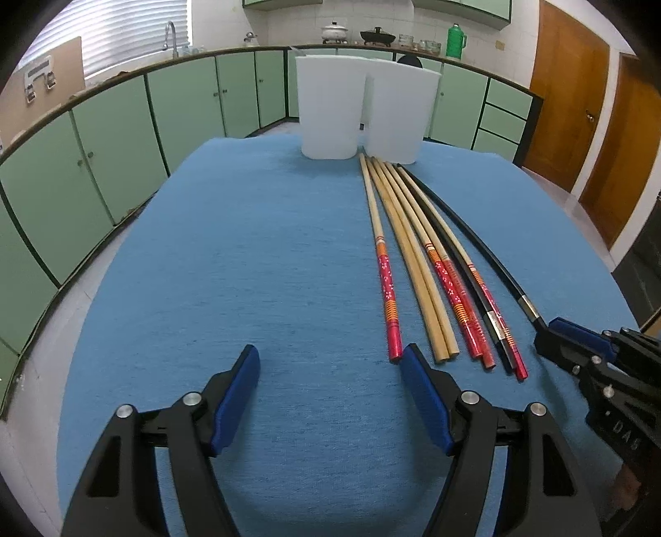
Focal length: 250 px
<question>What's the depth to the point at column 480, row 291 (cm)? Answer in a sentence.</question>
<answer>Seen from the camera, the point at column 480, row 291 lies at a depth of 14.7 centimeters.</answer>
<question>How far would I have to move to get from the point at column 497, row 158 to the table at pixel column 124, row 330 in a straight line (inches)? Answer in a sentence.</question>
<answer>Measured point to point, the point at column 497, row 158 and the table at pixel column 124, row 330 are 22.3 inches apart.</answer>
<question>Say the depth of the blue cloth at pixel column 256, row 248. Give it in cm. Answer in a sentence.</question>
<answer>Looking through the camera, the blue cloth at pixel column 256, row 248 is about 17.2 centimeters away.</answer>
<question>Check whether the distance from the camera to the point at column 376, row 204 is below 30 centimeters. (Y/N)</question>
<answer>Y.</answer>
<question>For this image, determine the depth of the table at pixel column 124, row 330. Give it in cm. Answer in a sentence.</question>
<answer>The depth of the table at pixel column 124, row 330 is 12.4 centimeters.</answer>
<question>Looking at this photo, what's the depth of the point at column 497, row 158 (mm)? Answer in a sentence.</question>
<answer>From the viewpoint of this photo, the point at column 497, row 158 is 354 millimeters away.</answer>
